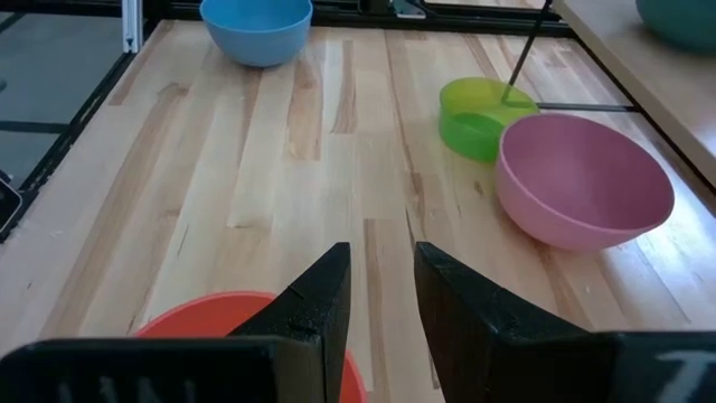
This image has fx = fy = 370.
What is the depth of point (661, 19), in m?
0.307
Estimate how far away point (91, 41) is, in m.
0.535
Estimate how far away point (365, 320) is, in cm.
29.0
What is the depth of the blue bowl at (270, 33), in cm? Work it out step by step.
Physical span ≈ 12.4 cm
Edges: (210, 33), (308, 33)
Apparent span = 308 - 210 = 98 px
Depth = focal length * physical span / apparent span = 370 * 12.4 / 98 = 46.8 cm
